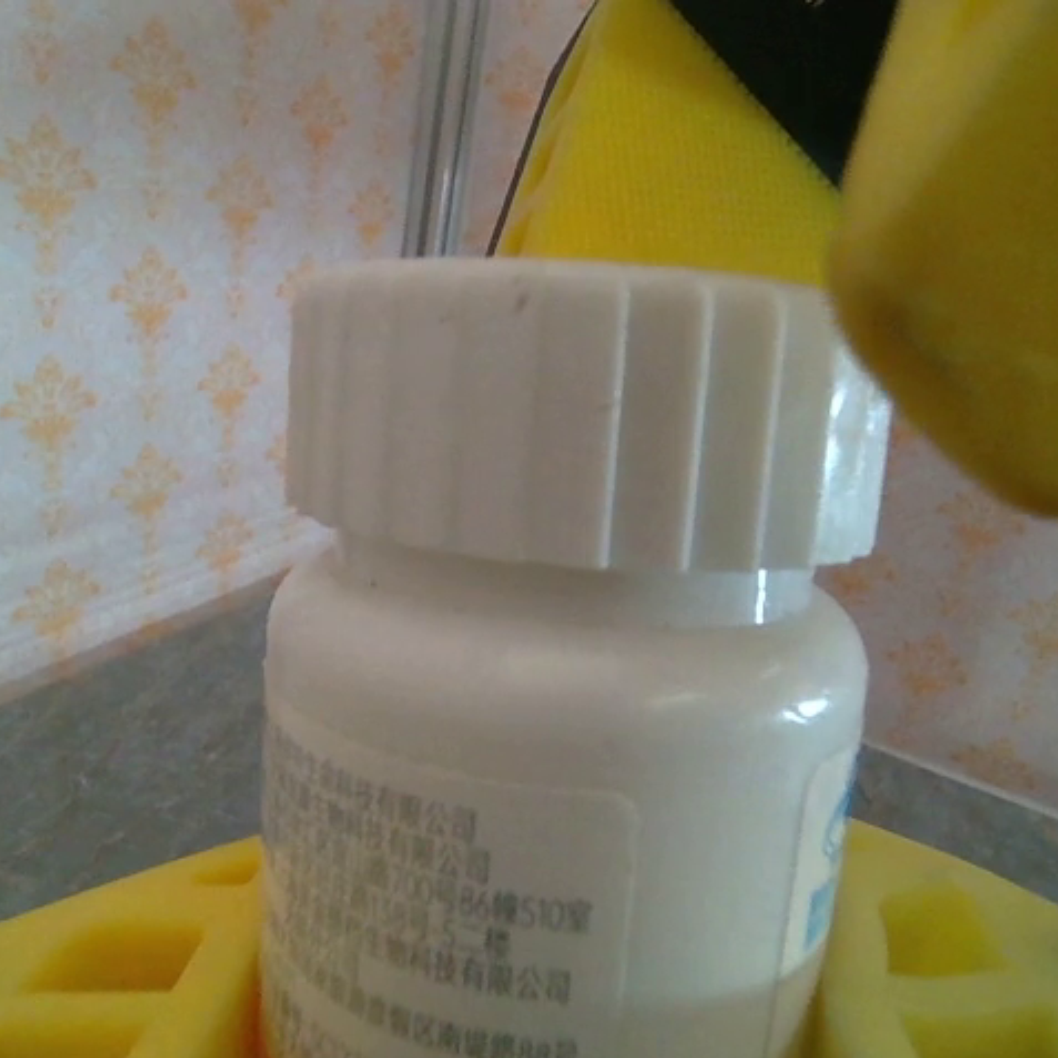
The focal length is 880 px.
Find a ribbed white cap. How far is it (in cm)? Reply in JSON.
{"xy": [584, 415], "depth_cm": 4.3}
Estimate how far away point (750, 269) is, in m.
0.097
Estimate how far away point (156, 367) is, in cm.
55.5
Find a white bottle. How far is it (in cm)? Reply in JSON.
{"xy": [564, 675], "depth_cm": 4.5}
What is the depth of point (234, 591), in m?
0.673
